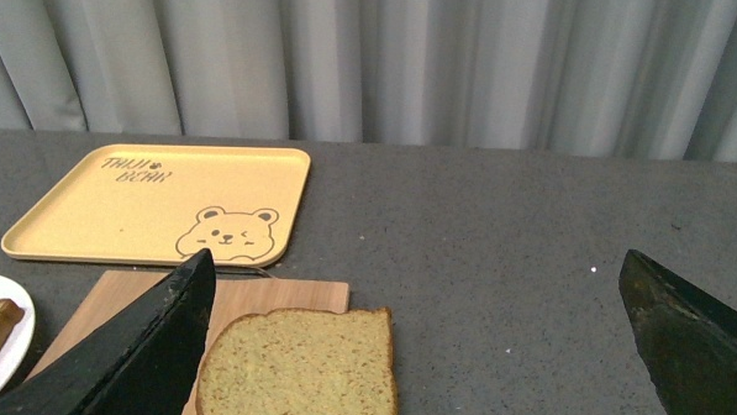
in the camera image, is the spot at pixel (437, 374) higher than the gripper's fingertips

no

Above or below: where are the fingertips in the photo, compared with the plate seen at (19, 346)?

above

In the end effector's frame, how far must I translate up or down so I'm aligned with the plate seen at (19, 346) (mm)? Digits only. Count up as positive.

-263

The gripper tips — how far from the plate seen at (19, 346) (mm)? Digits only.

433

